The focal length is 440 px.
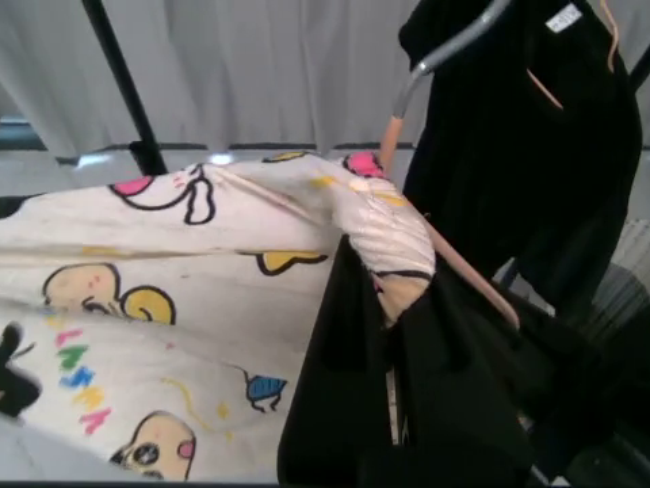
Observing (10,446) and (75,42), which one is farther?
(75,42)

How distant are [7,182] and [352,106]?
1.263 m

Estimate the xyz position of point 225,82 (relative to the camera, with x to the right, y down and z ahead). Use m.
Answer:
(-0.335, -0.550, 1.505)

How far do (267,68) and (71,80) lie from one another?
0.641 metres

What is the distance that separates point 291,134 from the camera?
1.676 meters

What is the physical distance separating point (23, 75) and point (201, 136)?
0.549 m

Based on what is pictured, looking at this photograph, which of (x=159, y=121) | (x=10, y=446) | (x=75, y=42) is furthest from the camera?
(x=159, y=121)

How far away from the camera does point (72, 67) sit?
1.428 meters

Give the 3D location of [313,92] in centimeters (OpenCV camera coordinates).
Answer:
(-3.6, -50.7, 148.0)

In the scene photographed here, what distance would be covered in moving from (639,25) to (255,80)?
4.090ft

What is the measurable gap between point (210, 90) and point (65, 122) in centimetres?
51.6

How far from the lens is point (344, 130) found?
1.663 metres

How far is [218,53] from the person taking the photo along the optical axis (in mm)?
1420

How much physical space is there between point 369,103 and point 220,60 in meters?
0.530

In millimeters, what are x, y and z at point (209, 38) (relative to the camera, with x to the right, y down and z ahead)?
(-358, -638, 1376)

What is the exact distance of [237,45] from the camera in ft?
4.610

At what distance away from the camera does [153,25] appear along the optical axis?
4.257 feet

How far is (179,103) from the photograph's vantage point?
152.7 cm

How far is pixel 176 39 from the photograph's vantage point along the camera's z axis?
4.394 feet

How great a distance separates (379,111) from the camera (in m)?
1.612

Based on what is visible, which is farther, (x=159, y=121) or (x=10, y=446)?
(x=159, y=121)

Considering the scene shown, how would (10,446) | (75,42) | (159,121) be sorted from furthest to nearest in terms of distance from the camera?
1. (159,121)
2. (75,42)
3. (10,446)
